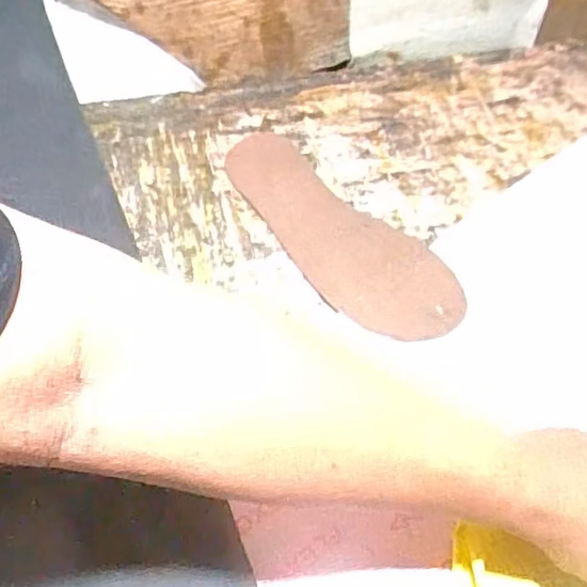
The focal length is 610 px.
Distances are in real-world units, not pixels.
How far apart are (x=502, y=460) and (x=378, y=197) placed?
0.970ft

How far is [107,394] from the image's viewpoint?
0.225 meters

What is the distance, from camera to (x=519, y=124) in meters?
0.590

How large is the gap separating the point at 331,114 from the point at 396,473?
40.3cm

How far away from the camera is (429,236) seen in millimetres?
526

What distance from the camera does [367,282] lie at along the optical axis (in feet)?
1.631

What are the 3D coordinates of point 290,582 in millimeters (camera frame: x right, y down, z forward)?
(-2, 185, 390)

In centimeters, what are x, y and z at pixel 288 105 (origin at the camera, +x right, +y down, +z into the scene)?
(-0.5, -18.4, 59.3)

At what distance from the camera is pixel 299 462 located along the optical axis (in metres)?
0.255

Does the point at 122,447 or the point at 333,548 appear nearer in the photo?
the point at 122,447

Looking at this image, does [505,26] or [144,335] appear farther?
[505,26]

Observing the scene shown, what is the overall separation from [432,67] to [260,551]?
48.4cm

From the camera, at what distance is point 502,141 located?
0.576 m

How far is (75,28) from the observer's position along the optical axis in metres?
0.613

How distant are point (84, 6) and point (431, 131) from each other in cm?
35.4

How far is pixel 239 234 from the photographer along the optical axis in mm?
529

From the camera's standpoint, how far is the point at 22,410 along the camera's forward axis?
206mm

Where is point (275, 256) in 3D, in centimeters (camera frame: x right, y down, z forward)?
(-1.5, -3.1, 51.6)

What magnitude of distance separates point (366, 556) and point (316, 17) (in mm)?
510

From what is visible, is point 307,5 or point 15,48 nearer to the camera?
point 15,48

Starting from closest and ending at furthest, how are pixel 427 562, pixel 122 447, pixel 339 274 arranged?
pixel 122 447, pixel 427 562, pixel 339 274

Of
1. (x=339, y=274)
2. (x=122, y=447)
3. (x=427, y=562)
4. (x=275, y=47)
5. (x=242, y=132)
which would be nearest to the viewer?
(x=122, y=447)

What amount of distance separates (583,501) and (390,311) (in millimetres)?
210
